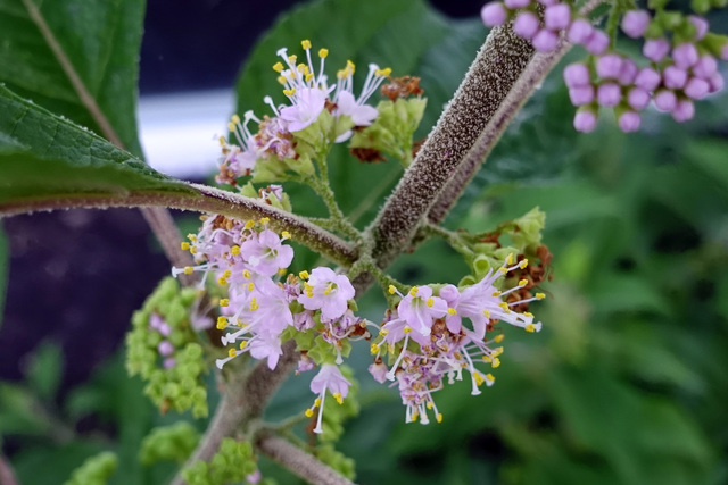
Comparing the fuzzy stem @ column 448, row 142 and the green flower bud cluster @ column 158, row 346, the smaller distance from the camera belongs to the fuzzy stem.
In this image, the depth of the flower cluster @ column 275, row 300 is roughly 10.1 cm.
The z-distance from the camera to the point at column 239, row 376 is 11.9 cm.
The image puts the pink flower @ column 330, row 385 at a depth of 10.5 cm.
The scene depth at the point at column 2, row 15 is 12.1 cm.
Taking depth into account, the pink flower @ column 330, row 385 and the green flower bud cluster @ column 158, row 346 are 2.5 cm apart.
